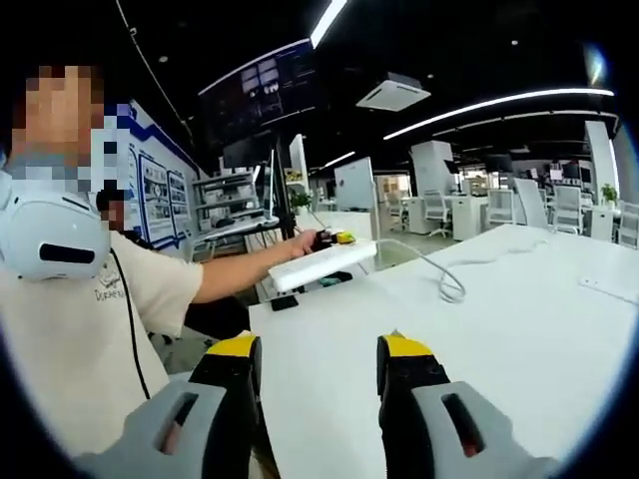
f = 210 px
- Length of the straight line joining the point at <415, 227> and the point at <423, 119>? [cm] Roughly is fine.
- about 246 cm
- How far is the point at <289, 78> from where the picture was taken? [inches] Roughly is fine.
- about 24 in
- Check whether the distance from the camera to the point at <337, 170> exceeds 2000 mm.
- yes
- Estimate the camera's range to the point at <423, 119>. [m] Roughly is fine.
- about 3.64 m
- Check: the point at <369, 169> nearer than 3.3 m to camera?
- yes
